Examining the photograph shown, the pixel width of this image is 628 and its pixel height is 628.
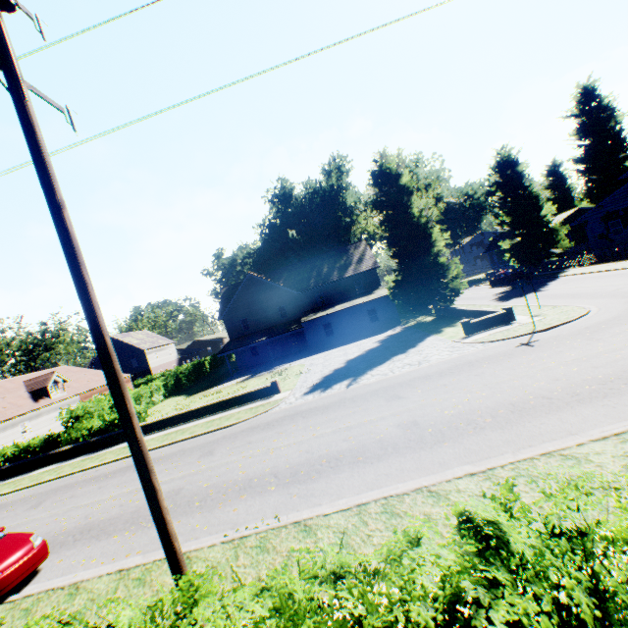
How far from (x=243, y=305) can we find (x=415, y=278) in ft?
70.4

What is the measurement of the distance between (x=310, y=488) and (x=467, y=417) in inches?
191

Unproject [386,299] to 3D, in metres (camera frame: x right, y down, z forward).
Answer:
(7.70, -1.52, 33.53)

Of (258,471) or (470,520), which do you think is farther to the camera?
(258,471)

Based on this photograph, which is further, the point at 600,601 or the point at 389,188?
the point at 389,188

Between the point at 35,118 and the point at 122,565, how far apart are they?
9.03 m

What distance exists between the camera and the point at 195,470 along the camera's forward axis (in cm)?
1170

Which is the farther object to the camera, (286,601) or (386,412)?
(386,412)

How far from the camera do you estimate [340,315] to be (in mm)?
33906

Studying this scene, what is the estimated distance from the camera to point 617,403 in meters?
7.43

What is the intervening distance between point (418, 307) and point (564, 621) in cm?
2715

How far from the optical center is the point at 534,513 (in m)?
5.07

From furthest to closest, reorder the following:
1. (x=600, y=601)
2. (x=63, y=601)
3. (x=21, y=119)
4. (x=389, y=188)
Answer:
(x=389, y=188) → (x=63, y=601) → (x=21, y=119) → (x=600, y=601)

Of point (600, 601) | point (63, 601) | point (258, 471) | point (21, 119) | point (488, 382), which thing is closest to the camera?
point (600, 601)

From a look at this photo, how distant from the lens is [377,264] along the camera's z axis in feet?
126

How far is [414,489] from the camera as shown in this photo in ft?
21.6

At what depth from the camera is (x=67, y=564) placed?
823 cm

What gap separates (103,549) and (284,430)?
6450 millimetres

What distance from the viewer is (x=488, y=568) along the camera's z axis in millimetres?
2715

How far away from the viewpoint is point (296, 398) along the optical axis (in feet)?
55.7

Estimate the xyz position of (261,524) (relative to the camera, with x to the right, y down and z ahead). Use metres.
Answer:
(-1.22, 4.88, 7.27)

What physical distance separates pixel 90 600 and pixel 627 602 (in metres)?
8.84

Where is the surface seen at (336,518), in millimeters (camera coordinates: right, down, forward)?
(455, 4215, 6469)
